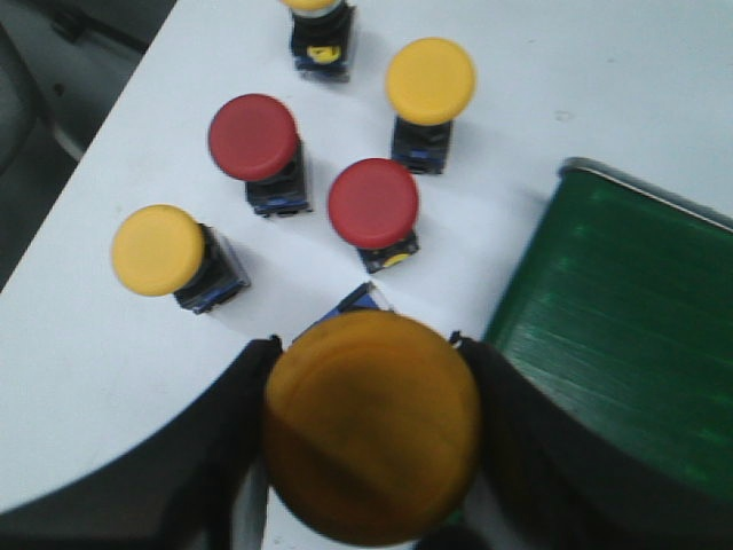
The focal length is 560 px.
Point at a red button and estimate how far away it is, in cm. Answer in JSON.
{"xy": [253, 132], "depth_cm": 23.7}
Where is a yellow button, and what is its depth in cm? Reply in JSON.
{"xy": [431, 75], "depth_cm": 23.6}
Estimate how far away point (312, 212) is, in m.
0.308
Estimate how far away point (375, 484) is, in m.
0.093
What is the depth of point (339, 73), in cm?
30.8
